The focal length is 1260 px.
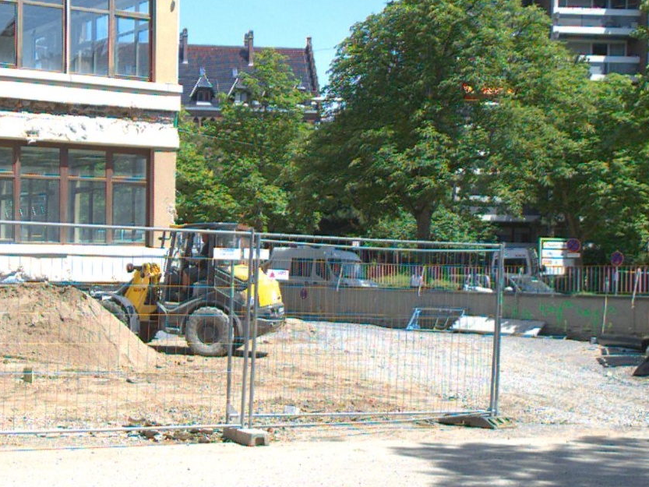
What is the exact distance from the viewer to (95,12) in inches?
1465

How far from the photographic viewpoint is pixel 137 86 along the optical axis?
33380 millimetres

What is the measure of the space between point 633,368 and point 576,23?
60497 mm

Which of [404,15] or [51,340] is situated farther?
[404,15]

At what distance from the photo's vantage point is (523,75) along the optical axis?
4359cm

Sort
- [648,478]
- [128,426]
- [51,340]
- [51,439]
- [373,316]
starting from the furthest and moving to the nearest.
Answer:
[373,316] → [51,340] → [128,426] → [51,439] → [648,478]

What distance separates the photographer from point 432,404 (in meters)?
17.4

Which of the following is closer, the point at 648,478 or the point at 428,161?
the point at 648,478

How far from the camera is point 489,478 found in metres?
10.4

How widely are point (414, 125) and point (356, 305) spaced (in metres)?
7.02

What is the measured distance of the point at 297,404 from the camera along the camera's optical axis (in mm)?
15246

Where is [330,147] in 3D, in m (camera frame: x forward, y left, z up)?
(43.99, -0.20, 3.17)

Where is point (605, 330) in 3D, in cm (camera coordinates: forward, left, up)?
(3385, -726, -219)

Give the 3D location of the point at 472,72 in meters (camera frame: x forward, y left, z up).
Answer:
(43.31, -4.91, 5.45)

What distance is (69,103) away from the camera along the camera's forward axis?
106ft

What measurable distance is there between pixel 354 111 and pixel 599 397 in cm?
3098

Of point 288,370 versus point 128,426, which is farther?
point 288,370

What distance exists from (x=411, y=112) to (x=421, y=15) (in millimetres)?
3089

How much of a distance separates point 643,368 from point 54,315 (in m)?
10.2

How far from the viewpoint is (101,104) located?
32.8 m

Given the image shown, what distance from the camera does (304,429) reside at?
1346 cm

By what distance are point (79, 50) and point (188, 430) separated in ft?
90.2

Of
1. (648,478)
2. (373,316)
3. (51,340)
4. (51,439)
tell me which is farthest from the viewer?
(373,316)
